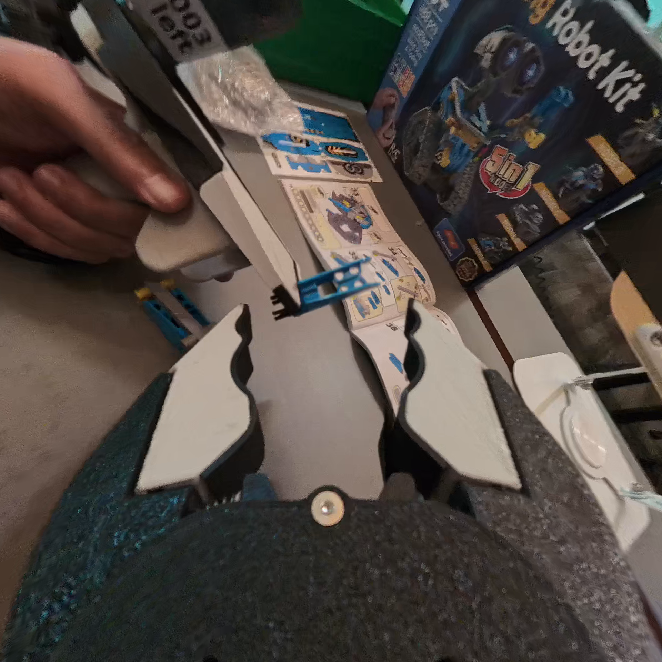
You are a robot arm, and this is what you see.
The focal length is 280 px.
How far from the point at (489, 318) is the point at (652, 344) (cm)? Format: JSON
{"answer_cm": 15.8}
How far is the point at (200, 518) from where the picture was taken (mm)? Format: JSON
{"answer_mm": 50}
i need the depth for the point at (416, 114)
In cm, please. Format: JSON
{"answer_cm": 36.2}
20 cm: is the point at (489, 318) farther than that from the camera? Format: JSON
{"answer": true}
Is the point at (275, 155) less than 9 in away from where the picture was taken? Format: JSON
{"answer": false}
